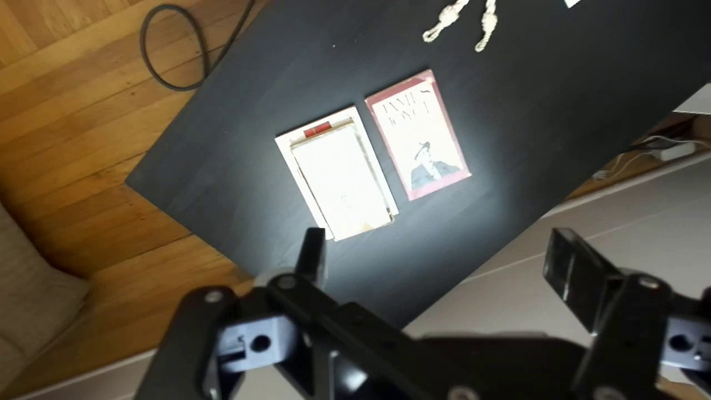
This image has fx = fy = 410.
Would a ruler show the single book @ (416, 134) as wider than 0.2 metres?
Nope.

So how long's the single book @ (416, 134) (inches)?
Approx. 7.2 inches.

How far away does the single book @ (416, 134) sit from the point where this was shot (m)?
Approx. 0.639 metres.

